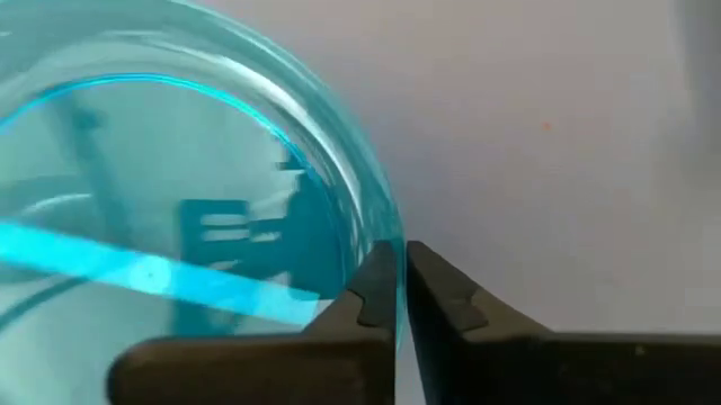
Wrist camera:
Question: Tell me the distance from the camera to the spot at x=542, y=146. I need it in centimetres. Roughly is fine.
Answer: ~11 cm

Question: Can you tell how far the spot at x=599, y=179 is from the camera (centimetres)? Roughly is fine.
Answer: ~12 cm

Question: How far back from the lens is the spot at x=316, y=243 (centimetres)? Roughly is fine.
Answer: ~12 cm

